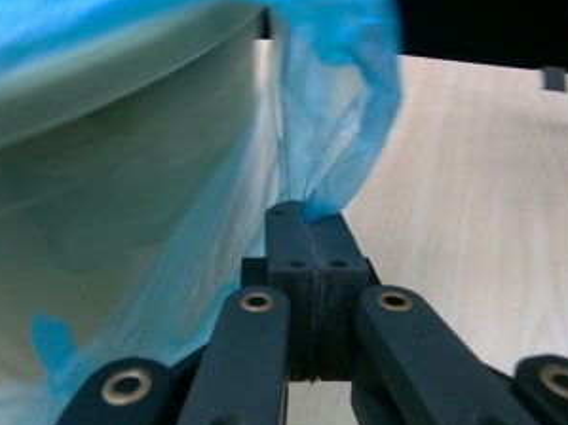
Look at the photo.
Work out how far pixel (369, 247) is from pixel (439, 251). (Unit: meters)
Straight line: 0.047m.
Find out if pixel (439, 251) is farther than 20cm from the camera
Yes.
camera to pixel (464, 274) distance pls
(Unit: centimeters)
Somewhere near 27.1cm.
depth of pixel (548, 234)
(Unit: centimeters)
Estimated at 29.3cm.
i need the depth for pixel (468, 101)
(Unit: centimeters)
Approximately 40.5cm.
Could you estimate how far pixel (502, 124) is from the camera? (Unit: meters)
Close to 0.380m.
